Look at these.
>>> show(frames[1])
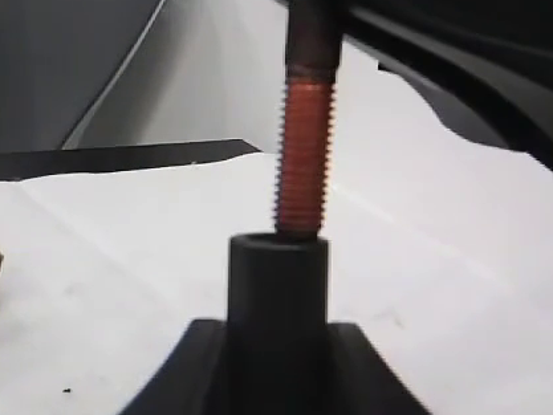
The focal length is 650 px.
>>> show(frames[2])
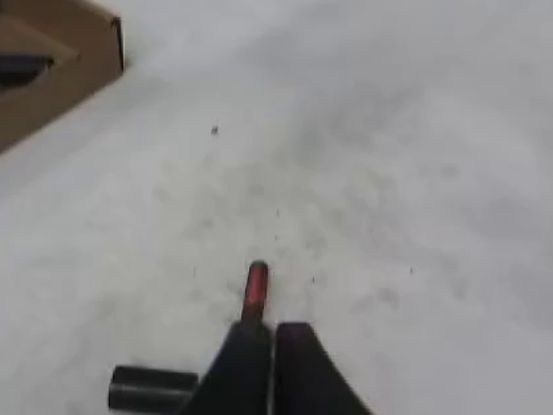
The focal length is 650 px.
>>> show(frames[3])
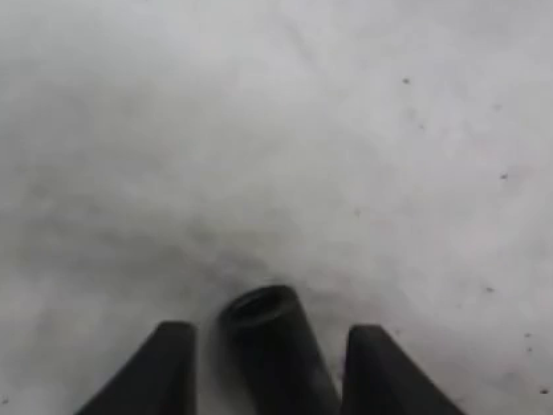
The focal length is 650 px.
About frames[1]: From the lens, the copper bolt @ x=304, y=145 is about 11.2 cm away.
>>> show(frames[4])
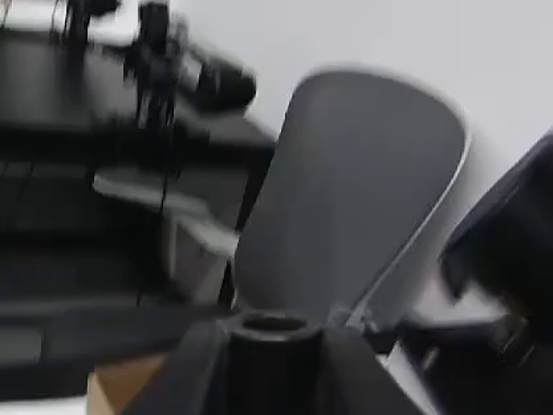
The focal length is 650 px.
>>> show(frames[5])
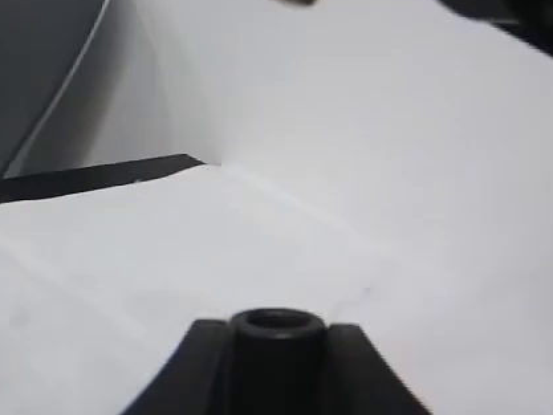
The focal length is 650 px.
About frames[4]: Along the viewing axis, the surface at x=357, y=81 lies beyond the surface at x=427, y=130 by 18.0 cm.
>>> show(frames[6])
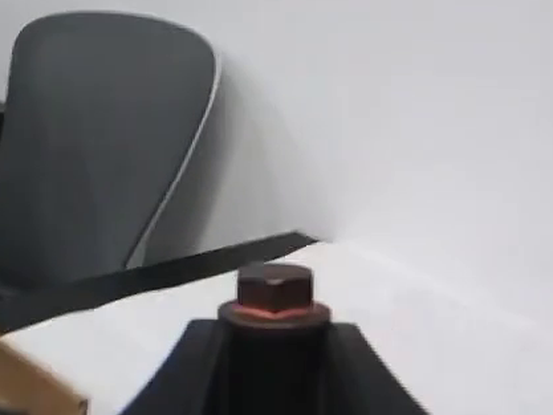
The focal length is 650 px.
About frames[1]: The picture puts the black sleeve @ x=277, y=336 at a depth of 10.8 cm.
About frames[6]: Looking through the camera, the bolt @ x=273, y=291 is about 11.1 cm away.
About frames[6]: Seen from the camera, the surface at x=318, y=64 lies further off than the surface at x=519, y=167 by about 14.5 cm.
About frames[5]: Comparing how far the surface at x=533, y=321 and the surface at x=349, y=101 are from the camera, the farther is the surface at x=349, y=101.
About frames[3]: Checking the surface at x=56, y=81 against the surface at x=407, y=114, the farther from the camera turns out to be the surface at x=407, y=114.
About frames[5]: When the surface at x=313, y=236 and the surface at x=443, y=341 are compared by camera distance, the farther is the surface at x=313, y=236.
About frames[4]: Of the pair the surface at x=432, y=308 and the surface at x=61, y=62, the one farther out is the surface at x=61, y=62.
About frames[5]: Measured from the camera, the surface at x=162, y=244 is 62.1 cm away.
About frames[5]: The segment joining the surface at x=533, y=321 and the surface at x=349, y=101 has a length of 31.7 cm.
